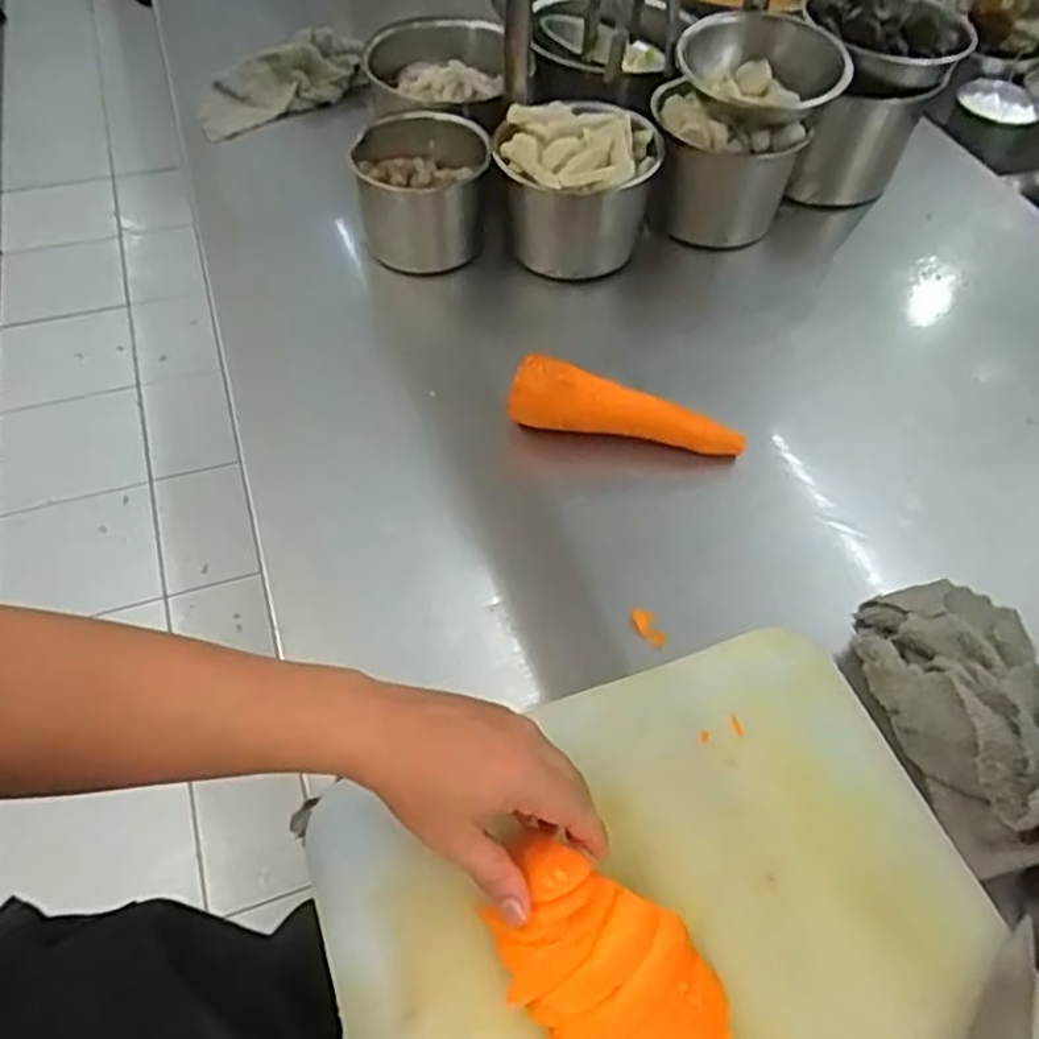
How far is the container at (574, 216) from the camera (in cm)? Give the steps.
Edge pixels: (574, 102), (574, 282)
True size ≈ 17.3 cm
Apparent size = 282 - 102 = 180 px
Focal length ≈ 800 px
Distance from the camera = focal length · true size / apparent size = 800 · 17.3 / 180 = 76.9 cm
